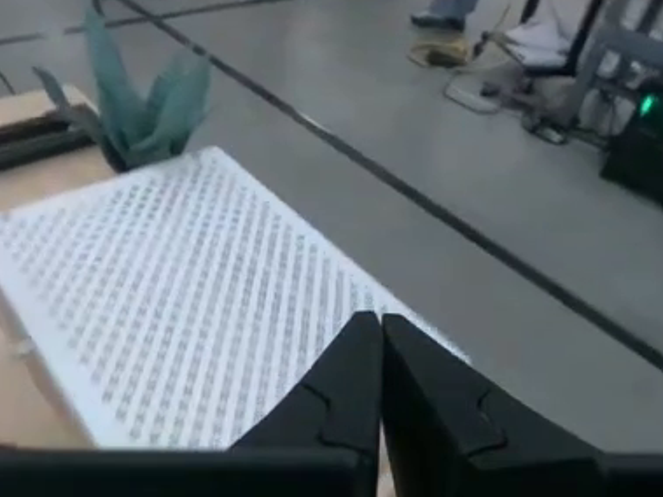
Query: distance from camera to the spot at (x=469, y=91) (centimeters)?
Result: 315.1 cm
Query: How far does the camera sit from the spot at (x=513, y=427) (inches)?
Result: 2.5 in
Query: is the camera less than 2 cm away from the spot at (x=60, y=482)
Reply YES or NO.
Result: NO
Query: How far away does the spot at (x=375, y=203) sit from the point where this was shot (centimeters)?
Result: 223.7 cm
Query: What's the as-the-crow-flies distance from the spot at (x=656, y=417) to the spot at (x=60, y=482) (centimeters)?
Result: 195.6 cm
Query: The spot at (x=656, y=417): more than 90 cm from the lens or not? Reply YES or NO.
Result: YES
